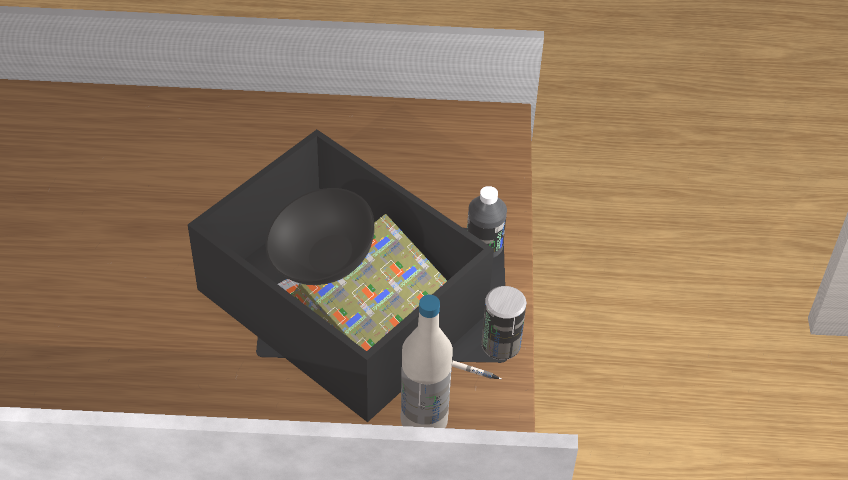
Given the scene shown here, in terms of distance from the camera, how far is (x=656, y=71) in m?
3.806

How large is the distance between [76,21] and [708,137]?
5.627 feet

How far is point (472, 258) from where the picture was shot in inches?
91.53

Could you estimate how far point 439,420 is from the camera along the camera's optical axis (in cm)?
222.3

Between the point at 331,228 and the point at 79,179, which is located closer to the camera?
the point at 331,228

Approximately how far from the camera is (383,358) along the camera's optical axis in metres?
2.180

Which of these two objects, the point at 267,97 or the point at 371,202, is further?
the point at 267,97

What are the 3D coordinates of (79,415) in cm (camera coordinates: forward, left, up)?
(172.2, 41.9, -21.4)

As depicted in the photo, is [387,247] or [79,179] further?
[79,179]

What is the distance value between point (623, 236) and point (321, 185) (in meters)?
1.113

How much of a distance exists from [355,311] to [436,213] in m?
0.209

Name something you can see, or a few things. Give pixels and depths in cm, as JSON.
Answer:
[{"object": "pen", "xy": [474, 370], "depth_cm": 232.6}, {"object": "bottle", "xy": [488, 218], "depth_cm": 241.9}]

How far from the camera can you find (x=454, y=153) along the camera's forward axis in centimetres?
266.1

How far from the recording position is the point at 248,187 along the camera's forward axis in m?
2.363

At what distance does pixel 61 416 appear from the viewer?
5.644ft

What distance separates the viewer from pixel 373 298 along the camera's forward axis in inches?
91.59

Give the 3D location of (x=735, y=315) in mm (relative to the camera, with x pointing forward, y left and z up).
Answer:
(3271, -720, -174)

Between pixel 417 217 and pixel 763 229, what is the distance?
4.475 ft
